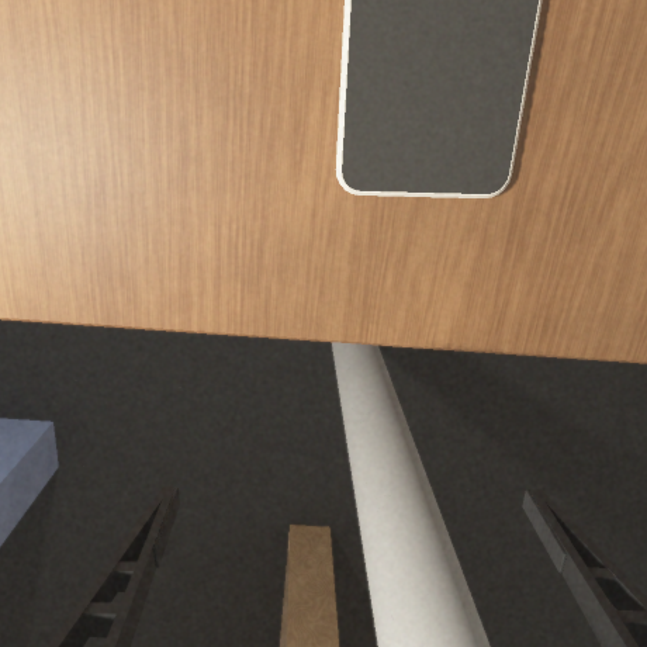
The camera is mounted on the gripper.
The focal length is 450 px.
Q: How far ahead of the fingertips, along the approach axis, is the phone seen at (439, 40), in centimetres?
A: 10.7 cm
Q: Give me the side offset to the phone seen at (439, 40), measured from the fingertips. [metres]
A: 0.039 m to the right
